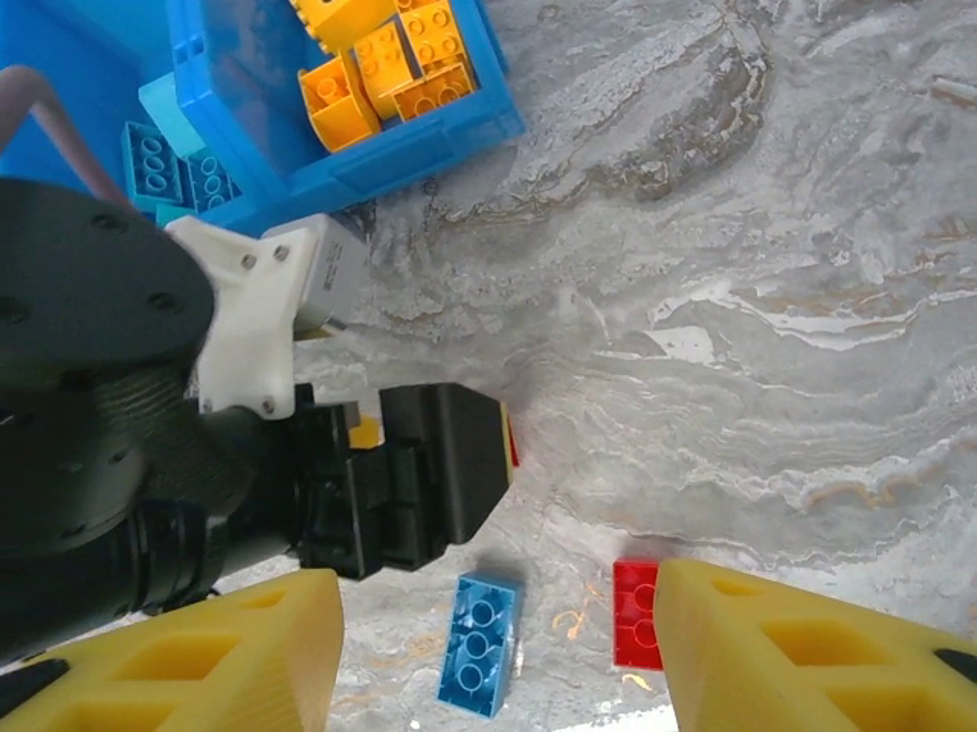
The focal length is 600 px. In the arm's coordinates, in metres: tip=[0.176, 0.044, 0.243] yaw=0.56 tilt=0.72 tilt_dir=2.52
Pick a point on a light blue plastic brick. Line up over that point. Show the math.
Light blue plastic brick: at (486, 603)
Where the gripper would land: (640, 523)
Error right in the picture ~ -0.077 m
Error up in the picture ~ -0.038 m
Picture right, in the arm's axes = (cos(yaw), sin(yaw)) = (cos(0.56), sin(0.56)) = (0.847, 0.531)
Picture up, in the arm's axes = (-sin(yaw), cos(yaw)) = (-0.531, 0.847)
Move = error right * picture right + error up * picture up = -0.077 * (0.847, 0.531) + (-0.038) * (-0.531, 0.847) = (-0.045, -0.073) m
Target = tip + move = (0.176, 0.044) + (-0.045, -0.073) = (0.131, -0.029) m
Distance to move = sqrt((-0.045)**2 + (-0.073)**2) = 0.086 m
Lined up before moving (within 0.02 m)? 0.086 >= 0.02, so no
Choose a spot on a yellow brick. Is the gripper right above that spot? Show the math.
Yellow brick: at (382, 57)
Where the gripper would land: (640, 523)
Error right in the picture ~ -0.140 m
Error up in the picture ~ 0.295 m
Picture right, in the arm's axes = (cos(yaw), sin(yaw)) = (cos(0.56), sin(0.56)) = (0.847, 0.531)
Picture up, in the arm's axes = (-sin(yaw), cos(yaw)) = (-0.531, 0.847)
Move = error right * picture right + error up * picture up = -0.140 * (0.847, 0.531) + 0.295 * (-0.531, 0.847) = (-0.275, 0.176) m
Target = tip + move = (0.176, 0.044) + (-0.275, 0.176) = (-0.099, 0.220) m
Distance to move = sqrt((-0.275)**2 + 0.176**2) = 0.326 m
Lined up (within 0.02 m)? 0.326 >= 0.02, so no
